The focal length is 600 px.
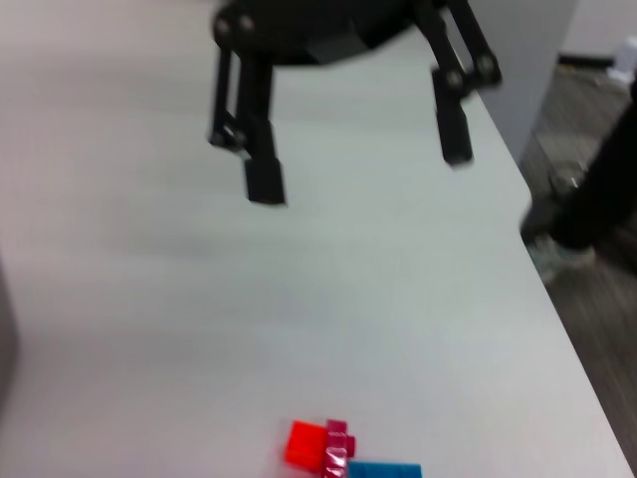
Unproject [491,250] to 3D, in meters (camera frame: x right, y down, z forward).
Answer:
(0.114, 0.005, 0.386)

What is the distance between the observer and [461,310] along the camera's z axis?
344 millimetres

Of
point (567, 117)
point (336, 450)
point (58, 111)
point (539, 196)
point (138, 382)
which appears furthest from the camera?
point (567, 117)

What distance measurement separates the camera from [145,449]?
26.8 centimetres

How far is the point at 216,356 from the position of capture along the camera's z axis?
0.31m

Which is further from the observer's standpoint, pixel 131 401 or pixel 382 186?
pixel 382 186

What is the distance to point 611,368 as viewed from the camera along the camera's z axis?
1265 millimetres

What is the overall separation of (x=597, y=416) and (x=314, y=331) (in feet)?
0.47

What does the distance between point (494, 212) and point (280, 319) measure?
0.584 ft

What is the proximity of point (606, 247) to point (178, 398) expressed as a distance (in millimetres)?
1521

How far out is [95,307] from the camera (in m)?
0.33

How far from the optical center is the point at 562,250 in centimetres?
147.1

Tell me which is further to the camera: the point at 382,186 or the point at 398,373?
the point at 382,186

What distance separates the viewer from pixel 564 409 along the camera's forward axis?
0.30 metres

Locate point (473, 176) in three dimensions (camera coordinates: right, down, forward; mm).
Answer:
(119, -49, 450)

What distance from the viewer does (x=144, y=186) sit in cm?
41.4

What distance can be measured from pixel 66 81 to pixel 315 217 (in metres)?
0.27

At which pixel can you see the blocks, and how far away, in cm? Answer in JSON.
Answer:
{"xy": [333, 453], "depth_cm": 25.6}
